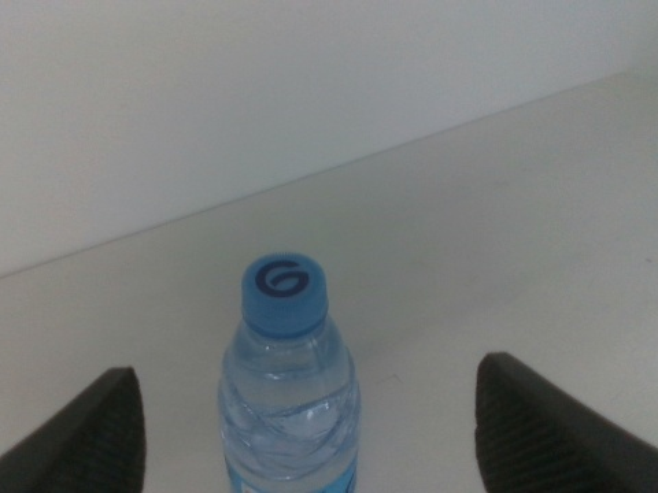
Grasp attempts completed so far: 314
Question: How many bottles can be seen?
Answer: There is one bottle.

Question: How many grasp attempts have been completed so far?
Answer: So far, 314 grasp attempts have been completed.

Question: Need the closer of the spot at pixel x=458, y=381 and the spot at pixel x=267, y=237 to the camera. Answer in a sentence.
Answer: Checking the spot at pixel x=458, y=381 against the spot at pixel x=267, y=237, the one with less depth is the spot at pixel x=458, y=381.

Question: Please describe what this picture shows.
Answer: A clear plastic bottle with a blue cap stands on a plain pale surface between two dark gripper fingers, with a pale wall behind it.

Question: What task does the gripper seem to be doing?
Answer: It seems to be reaching to grasp a plastic bottle.

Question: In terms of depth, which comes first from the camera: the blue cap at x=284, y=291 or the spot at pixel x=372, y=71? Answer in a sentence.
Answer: Between the blue cap at x=284, y=291 and the spot at pixel x=372, y=71, the one closer to the camera is the blue cap at x=284, y=291.

